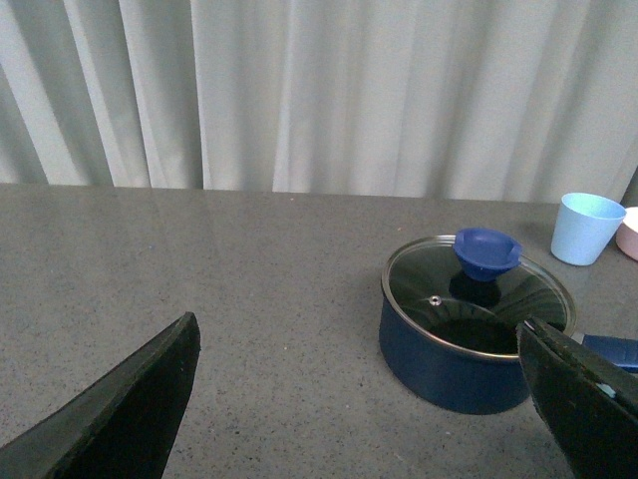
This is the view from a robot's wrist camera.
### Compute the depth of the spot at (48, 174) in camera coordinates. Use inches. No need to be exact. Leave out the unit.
29

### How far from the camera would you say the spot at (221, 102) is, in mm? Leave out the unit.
629

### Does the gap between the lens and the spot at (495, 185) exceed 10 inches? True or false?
true

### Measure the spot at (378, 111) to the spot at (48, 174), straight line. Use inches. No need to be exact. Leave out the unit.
24

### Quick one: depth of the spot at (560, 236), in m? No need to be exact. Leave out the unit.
0.56

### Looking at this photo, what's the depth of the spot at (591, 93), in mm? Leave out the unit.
623

